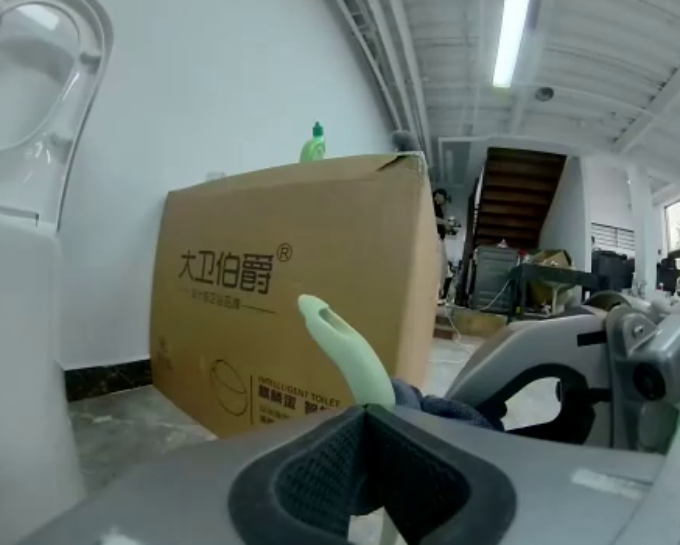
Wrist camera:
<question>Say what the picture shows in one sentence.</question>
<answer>A large cardboard box with Chinese lettering stands by a white wall, with a pale green handle and grey gripper parts in front of it and a staircase in the background.</answer>
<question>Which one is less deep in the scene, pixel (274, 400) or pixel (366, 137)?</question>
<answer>pixel (274, 400)</answer>
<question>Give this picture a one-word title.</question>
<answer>Carton</answer>
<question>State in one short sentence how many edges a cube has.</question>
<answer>A cube has twelve edges.</answer>
